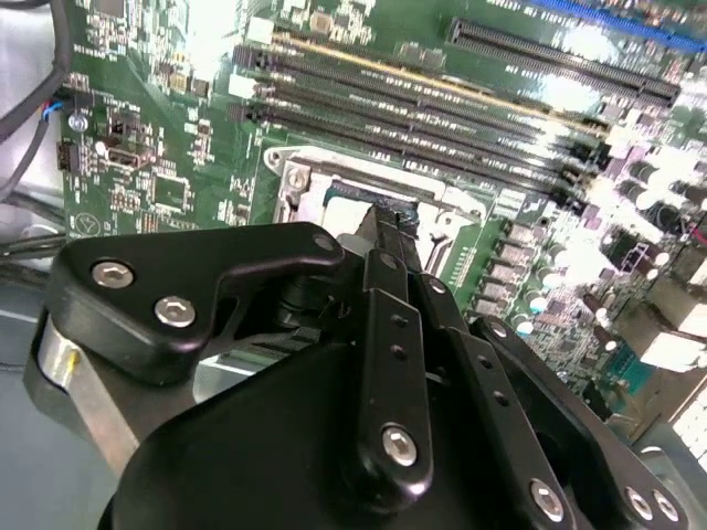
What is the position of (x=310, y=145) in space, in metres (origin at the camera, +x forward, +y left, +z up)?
(0.190, 0.018, 0.051)

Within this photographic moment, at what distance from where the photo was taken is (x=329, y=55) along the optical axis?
0.563 ft

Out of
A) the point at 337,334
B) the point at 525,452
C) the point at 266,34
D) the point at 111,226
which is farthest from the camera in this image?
the point at 111,226

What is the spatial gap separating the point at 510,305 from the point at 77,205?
220 mm

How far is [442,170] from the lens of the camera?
0.191 metres

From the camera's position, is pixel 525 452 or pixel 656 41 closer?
pixel 525 452

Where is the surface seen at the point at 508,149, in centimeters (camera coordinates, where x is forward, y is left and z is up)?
(18.5, -6.6, 4.8)

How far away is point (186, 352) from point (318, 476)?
2.7 cm

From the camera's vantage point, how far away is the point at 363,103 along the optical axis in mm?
179

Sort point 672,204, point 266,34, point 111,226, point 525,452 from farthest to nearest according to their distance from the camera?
point 111,226, point 672,204, point 266,34, point 525,452

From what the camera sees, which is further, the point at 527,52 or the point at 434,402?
the point at 527,52

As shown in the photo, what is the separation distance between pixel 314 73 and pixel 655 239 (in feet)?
0.560

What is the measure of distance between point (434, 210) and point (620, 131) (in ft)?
0.249

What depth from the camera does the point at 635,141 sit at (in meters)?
0.182

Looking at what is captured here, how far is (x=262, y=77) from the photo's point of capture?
0.173 meters

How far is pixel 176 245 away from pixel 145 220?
145mm

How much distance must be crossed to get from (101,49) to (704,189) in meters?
0.261

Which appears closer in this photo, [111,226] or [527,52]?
[527,52]

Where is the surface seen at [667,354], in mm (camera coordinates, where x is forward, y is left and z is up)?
(195, -142, -42)

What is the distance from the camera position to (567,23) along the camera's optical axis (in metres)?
0.164

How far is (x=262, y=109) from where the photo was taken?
176 millimetres

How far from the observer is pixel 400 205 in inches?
7.73

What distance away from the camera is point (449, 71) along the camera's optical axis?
0.569 feet
